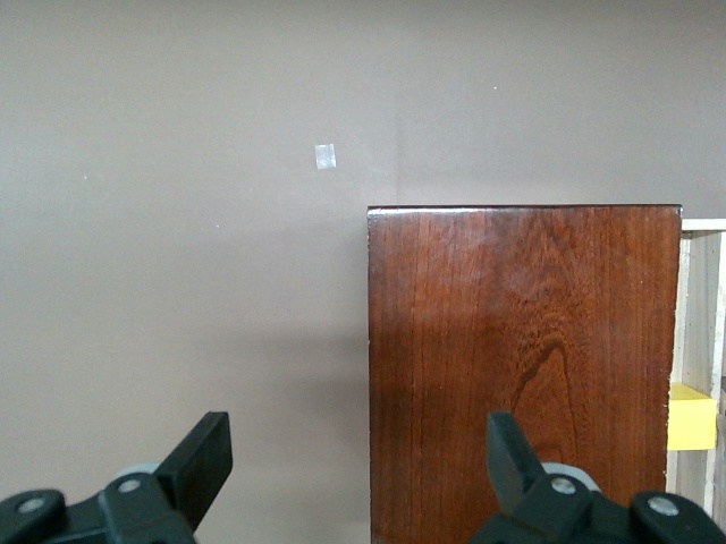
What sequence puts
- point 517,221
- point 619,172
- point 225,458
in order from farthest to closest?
point 619,172 → point 517,221 → point 225,458

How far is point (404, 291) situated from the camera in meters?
0.365

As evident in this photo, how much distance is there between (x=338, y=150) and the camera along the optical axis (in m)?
0.556

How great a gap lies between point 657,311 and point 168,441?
0.600 metres

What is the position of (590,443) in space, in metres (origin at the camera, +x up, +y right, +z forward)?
(-0.144, 0.193, 0.376)

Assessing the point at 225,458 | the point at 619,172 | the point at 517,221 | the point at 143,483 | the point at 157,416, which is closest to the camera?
the point at 143,483

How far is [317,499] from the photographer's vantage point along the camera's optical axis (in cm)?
60.3

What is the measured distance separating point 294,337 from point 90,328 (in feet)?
0.911

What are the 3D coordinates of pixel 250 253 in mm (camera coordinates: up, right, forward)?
(31, -152, 572)

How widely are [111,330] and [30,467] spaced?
23.4 centimetres

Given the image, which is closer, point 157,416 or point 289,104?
point 289,104

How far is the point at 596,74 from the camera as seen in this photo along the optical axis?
0.541m

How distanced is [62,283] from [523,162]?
0.624 metres

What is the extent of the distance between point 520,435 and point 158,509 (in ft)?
0.318

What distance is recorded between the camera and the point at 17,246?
579mm

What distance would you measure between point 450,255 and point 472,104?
0.278 meters

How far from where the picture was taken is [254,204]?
0.566m

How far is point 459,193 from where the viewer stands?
559mm

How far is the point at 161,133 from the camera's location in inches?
22.00

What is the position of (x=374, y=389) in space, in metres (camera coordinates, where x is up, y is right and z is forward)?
(-0.095, 0.007, 0.373)

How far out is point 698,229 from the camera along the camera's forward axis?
1.292ft

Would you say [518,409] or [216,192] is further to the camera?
[216,192]

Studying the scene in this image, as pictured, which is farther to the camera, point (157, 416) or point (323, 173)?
point (157, 416)
